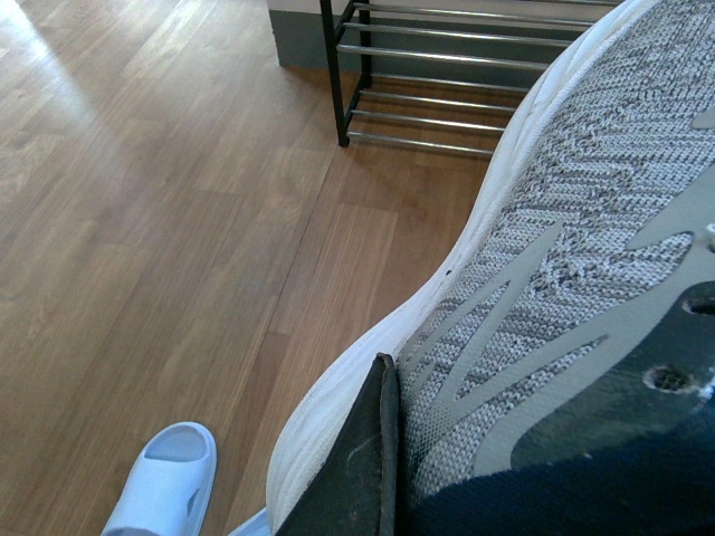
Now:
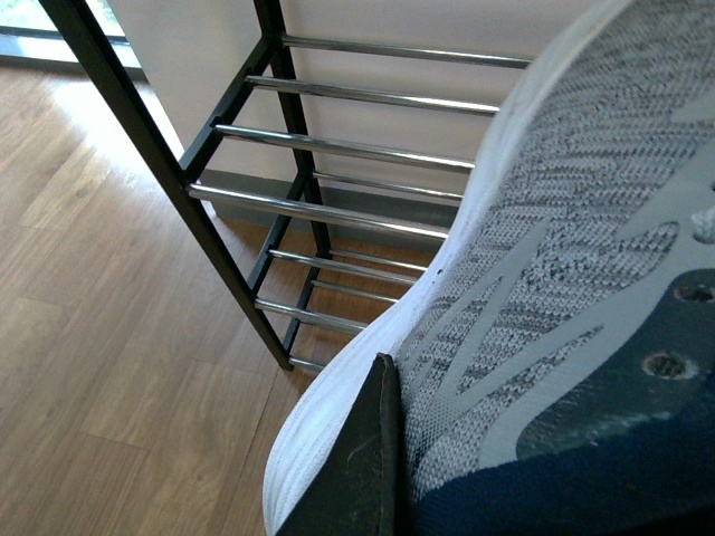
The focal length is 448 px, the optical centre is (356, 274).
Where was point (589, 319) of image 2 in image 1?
moved
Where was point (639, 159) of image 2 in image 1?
moved
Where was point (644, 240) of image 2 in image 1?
moved
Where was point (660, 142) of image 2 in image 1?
moved
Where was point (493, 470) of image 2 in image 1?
on the gripper
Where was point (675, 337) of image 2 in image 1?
on the gripper
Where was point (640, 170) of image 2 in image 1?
moved
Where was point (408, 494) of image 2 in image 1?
on the gripper
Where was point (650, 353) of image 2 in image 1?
on the gripper
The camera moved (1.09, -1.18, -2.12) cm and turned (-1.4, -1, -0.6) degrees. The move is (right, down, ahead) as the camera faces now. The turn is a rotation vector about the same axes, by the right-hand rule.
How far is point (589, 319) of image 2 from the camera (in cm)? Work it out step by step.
In image 1: it moved, so can't triangulate
Estimated depth ≈ 7.2 cm
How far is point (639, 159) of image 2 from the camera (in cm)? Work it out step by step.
In image 1: it moved, so can't triangulate
Estimated depth ≈ 9.1 cm
